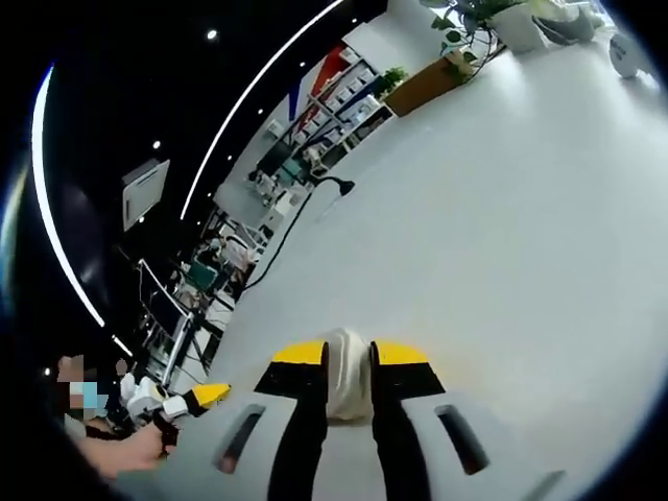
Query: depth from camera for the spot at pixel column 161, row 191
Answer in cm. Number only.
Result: 281.5
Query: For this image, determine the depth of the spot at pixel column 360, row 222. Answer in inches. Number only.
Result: 12.1
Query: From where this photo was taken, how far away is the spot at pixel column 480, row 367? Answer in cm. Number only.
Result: 8.0
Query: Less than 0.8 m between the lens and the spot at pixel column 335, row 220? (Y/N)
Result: Y
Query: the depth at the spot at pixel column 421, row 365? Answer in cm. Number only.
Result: 7.9
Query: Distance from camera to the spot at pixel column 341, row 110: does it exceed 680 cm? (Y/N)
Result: N
